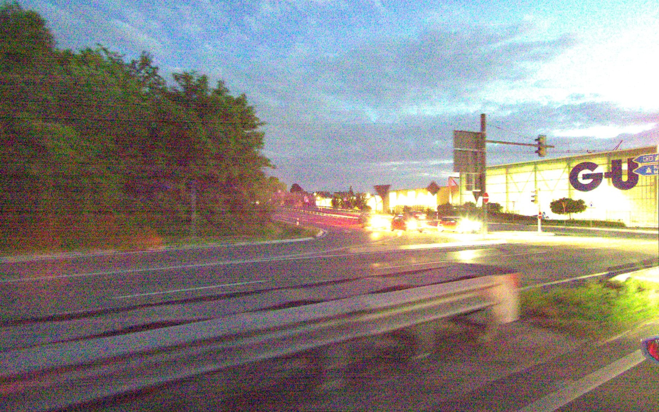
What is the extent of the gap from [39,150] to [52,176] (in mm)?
2861

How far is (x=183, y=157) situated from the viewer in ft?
74.2

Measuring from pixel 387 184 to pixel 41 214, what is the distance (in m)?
15.4

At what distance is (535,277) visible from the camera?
25.6 feet

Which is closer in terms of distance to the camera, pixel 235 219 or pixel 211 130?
pixel 211 130

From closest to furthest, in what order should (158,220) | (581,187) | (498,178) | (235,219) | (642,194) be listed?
(158,220), (235,219), (642,194), (581,187), (498,178)

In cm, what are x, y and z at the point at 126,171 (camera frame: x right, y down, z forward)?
(-1089, -188, 1789)

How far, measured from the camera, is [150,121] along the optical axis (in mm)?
22357

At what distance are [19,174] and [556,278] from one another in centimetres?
2092

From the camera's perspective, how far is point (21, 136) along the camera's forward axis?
18348 millimetres

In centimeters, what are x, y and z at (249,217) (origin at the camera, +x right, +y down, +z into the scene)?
(-620, 62, 2544)

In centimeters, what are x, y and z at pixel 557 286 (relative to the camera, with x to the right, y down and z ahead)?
(448, 148, 671)

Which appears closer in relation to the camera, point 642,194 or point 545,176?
point 642,194

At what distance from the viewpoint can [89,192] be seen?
16.1 metres

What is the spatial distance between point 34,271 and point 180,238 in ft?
34.8

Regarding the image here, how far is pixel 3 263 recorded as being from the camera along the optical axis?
11.2 meters

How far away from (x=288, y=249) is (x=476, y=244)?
9634 mm

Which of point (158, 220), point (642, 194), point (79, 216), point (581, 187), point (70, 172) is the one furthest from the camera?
point (581, 187)

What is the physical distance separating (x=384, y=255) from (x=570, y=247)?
9322mm

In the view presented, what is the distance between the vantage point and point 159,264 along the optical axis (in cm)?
1080

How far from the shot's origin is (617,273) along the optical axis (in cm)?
814

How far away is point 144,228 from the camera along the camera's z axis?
1908 cm
